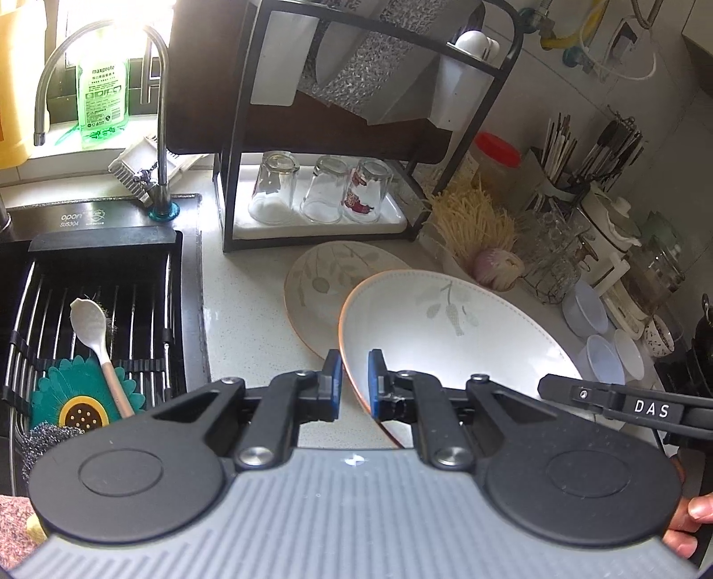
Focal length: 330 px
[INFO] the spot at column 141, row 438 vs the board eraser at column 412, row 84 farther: board eraser not visible
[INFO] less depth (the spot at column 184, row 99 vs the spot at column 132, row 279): spot at column 184, row 99
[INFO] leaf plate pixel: column 330, row 276
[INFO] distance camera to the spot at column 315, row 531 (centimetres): 4.0
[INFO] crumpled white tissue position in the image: not found
